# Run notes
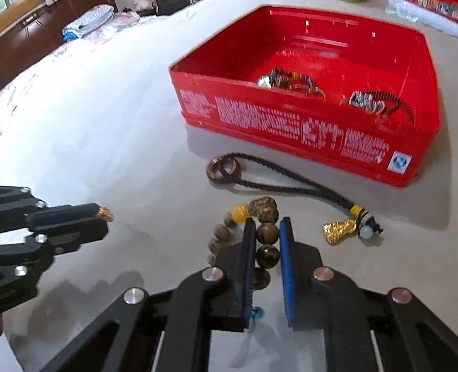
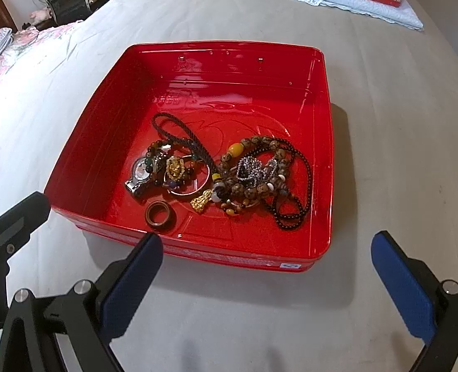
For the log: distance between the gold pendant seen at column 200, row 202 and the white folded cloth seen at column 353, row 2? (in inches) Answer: 21.1
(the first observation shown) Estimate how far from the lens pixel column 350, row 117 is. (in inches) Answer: 6.2
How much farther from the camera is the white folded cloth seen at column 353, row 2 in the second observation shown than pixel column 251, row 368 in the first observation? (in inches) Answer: 10.7
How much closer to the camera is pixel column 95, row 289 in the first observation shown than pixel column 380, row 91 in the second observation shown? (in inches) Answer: 4.5
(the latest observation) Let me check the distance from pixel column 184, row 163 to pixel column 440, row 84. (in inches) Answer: 17.2
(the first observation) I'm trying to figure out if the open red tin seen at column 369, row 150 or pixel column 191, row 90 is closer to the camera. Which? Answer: open red tin seen at column 369, row 150
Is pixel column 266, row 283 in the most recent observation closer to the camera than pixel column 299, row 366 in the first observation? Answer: no
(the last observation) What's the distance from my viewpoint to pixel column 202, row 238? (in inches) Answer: 9.1
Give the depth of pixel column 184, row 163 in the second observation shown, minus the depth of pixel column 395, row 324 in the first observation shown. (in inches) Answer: 8.5
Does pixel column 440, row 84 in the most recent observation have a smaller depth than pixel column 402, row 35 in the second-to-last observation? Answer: no
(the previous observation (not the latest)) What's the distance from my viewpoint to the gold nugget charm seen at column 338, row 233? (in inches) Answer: 6.6
